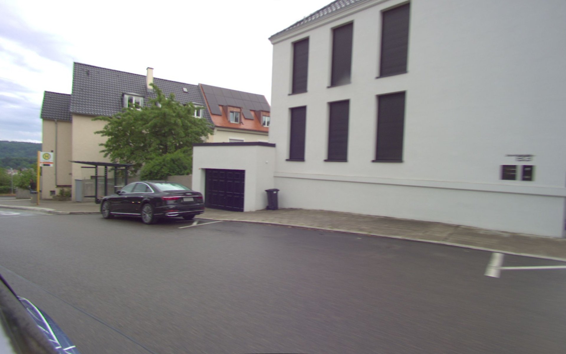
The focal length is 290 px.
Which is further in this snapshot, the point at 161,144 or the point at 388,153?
the point at 161,144

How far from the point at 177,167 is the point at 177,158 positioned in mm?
611

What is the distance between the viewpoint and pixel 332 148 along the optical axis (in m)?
11.9

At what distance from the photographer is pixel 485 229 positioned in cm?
804

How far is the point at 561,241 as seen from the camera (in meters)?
6.88

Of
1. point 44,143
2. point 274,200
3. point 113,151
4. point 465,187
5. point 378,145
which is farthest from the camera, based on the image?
point 44,143

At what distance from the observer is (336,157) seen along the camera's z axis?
11.8 meters

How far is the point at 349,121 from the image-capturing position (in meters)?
11.4

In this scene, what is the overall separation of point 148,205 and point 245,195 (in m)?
4.47

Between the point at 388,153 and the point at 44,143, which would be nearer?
the point at 388,153

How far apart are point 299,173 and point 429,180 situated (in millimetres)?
5280

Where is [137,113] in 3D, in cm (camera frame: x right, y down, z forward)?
(-918, -398, 1918)

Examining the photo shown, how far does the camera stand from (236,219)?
10679mm

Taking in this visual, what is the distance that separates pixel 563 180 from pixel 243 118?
27950 mm

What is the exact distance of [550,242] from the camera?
6.78 metres

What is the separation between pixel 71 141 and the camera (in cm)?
2695

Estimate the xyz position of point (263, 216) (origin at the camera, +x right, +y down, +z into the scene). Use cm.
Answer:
(-55, 149, 1115)

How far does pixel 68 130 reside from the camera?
88.0 ft

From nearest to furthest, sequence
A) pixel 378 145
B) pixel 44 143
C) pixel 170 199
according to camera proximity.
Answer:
pixel 170 199, pixel 378 145, pixel 44 143

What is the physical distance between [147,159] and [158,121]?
14.2 ft

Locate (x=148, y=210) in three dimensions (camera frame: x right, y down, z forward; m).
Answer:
(-4.46, 1.16, 10.07)

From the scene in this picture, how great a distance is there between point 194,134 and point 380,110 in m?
13.3

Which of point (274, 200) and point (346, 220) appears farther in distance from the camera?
point (274, 200)
